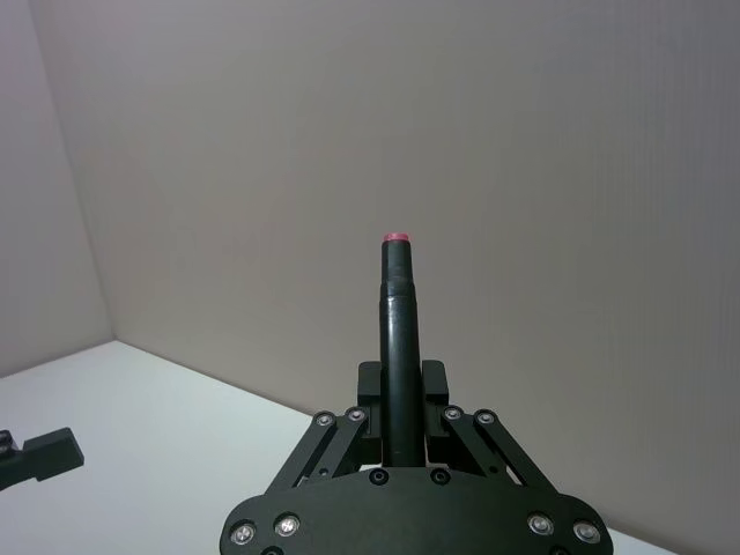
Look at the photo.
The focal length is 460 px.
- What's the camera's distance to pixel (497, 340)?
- 31.4 cm.
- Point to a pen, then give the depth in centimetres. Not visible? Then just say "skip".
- (396, 325), 17.1 cm
